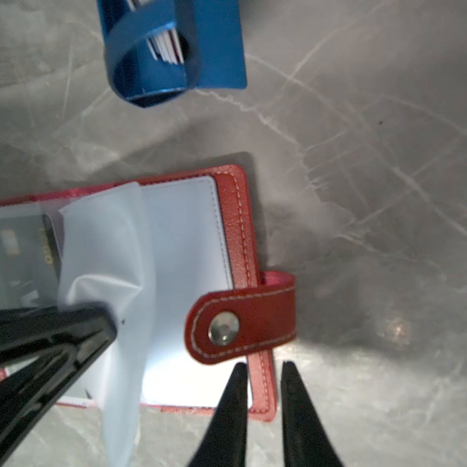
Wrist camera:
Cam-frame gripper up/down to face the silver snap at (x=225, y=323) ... Up.
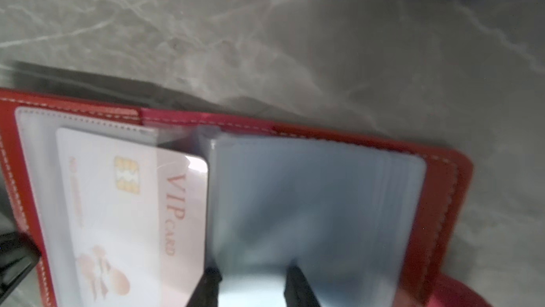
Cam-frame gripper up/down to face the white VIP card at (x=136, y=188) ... Up.
